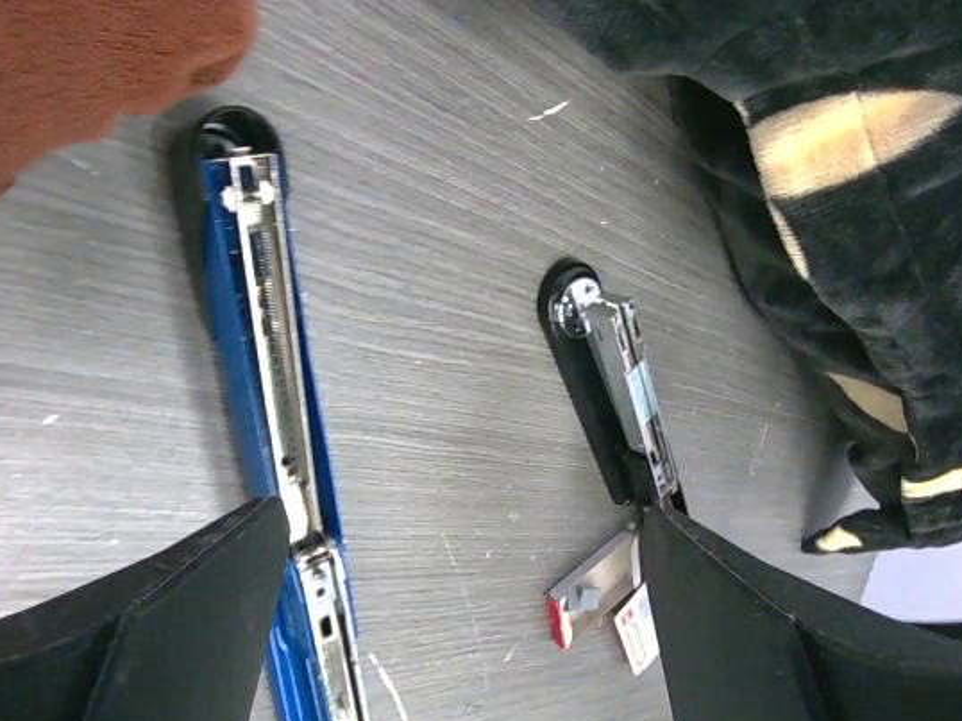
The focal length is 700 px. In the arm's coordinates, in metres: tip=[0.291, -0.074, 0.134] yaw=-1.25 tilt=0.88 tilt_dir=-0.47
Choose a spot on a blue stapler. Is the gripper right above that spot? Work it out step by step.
Blue stapler: at (240, 186)
Going straight down, the gripper lands at: (262, 411)
Gap right in the picture ~ -0.001 m
Gap up in the picture ~ 0.067 m
Picture right, in the arm's axes = (cos(yaw), sin(yaw)) = (cos(-1.25), sin(-1.25)) = (0.315, -0.949)
Picture up, in the arm's axes = (-sin(yaw), cos(yaw)) = (0.949, 0.315)
Move = gap right * picture right + gap up * picture up = -0.001 * (0.315, -0.949) + 0.067 * (0.949, 0.315) = (0.063, 0.022) m
New position = tip + move = (0.291, -0.074) + (0.063, 0.022) = (0.354, -0.052) m
Distance to move = sqrt(0.063**2 + 0.022**2) = 0.067 m
Lined up (within 0.02 m)? 0.067 >= 0.02, so no
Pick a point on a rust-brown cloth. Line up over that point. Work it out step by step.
Rust-brown cloth: at (9, 81)
Going straight down, the gripper lands at: (262, 411)
Gap right in the picture ~ -0.065 m
Gap up in the picture ~ 0.081 m
Picture right, in the arm's axes = (cos(yaw), sin(yaw)) = (cos(-1.25), sin(-1.25)) = (0.315, -0.949)
Picture up, in the arm's axes = (-sin(yaw), cos(yaw)) = (0.949, 0.315)
Move = gap right * picture right + gap up * picture up = -0.065 * (0.315, -0.949) + 0.081 * (0.949, 0.315) = (0.056, 0.087) m
New position = tip + move = (0.291, -0.074) + (0.056, 0.087) = (0.347, 0.013) m
Distance to move = sqrt(0.056**2 + 0.087**2) = 0.103 m
Lined up already (within 0.02 m)? 0.103 >= 0.02, so no
